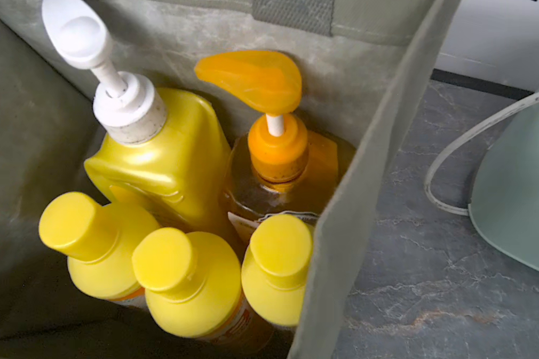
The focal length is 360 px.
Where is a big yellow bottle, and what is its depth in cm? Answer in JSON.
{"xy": [184, 264], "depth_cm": 16.0}
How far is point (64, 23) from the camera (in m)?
0.160
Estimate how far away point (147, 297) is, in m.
0.187
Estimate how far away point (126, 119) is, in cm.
19.2
